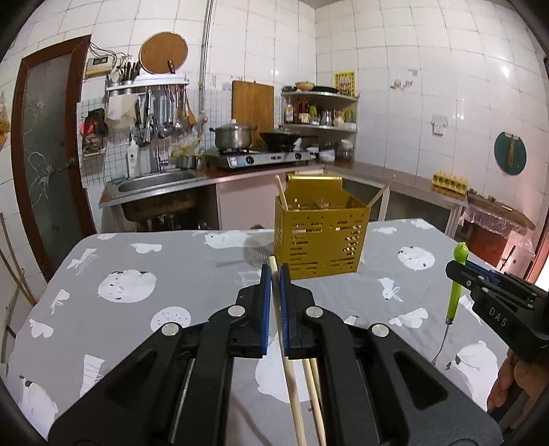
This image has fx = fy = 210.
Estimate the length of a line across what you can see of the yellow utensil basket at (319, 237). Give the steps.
Actual size ≈ 18.4 cm
Edge pixels: (319, 276), (324, 175)
Size in pixels = √((324 - 319)² + (276 - 175)²) = 101 px
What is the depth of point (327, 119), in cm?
179.1
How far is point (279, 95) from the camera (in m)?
1.805
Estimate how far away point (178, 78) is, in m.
1.141
